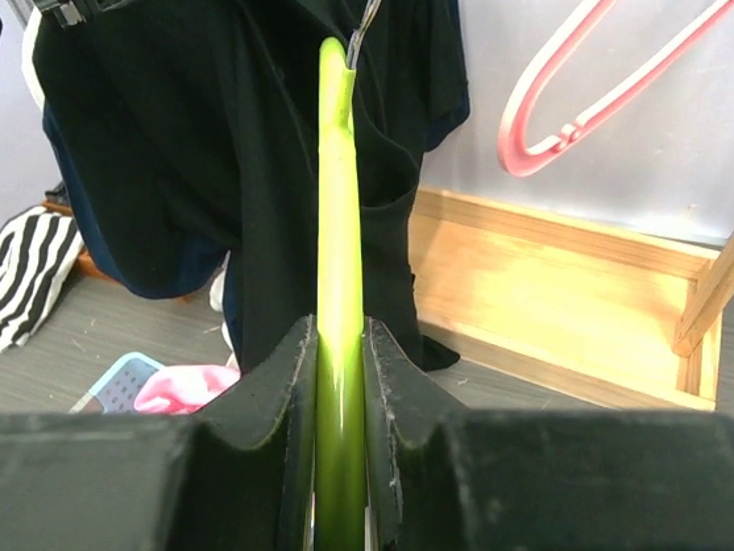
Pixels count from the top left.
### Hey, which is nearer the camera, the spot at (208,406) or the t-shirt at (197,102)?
the spot at (208,406)

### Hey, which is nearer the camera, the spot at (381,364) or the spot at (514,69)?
the spot at (381,364)

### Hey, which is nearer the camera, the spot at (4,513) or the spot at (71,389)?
the spot at (4,513)

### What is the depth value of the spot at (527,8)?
61.3 cm

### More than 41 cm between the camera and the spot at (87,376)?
yes

